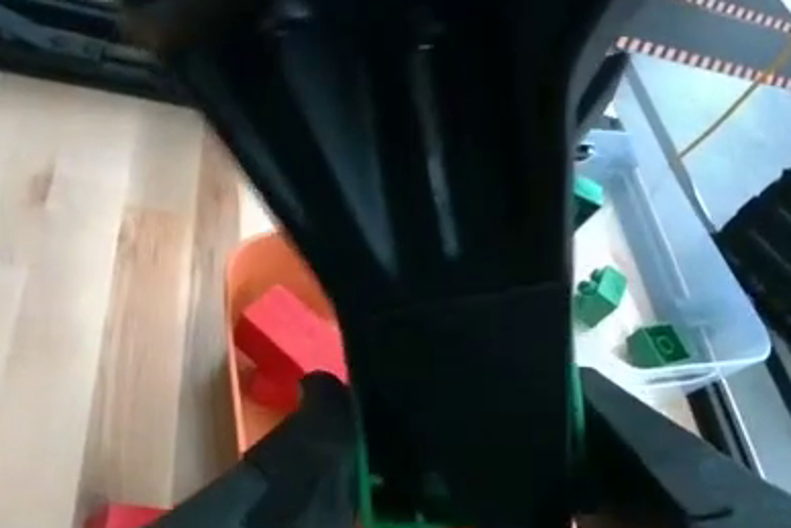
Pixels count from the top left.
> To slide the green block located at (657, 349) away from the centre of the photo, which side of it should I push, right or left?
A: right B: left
B
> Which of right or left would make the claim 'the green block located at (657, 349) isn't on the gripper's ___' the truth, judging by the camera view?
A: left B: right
A
